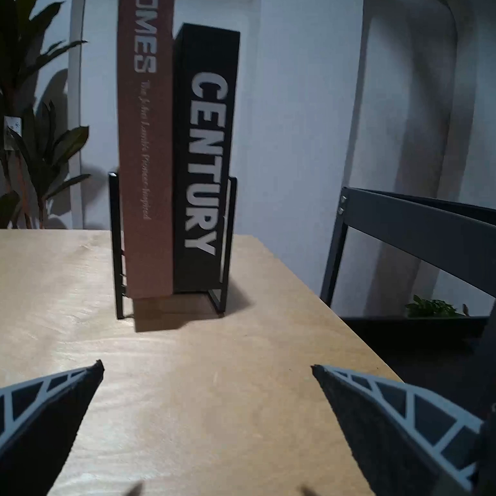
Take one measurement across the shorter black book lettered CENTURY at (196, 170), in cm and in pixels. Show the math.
Physical span: about 22.2 cm
Edge pixels: (187, 291), (208, 27)
Span in the image = sqrt((208 - 187)^2 + (291 - 27)^2) = 265 px
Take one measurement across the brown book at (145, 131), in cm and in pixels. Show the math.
Physical span: about 3.9 cm
Edge pixels: (118, 131), (172, 131)
Span in the image = 172 - 118 = 54 px
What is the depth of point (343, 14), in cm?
122.4
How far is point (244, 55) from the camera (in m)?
1.40
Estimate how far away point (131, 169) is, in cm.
23.4
